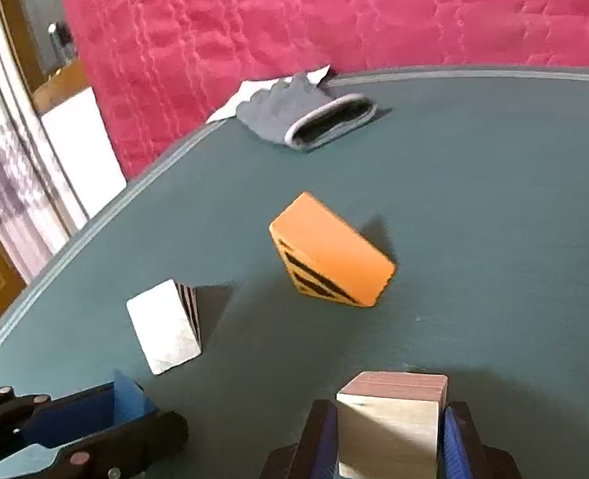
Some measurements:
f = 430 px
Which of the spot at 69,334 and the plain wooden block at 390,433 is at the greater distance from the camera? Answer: spot at 69,334
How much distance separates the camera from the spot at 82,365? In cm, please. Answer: 23.9
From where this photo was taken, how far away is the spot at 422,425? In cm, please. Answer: 10.3
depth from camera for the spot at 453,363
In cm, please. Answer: 15.3
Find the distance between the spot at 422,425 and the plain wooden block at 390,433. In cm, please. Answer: 0.9
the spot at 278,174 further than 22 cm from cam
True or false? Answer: true
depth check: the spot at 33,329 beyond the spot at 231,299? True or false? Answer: true
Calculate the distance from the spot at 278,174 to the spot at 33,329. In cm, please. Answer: 23.8
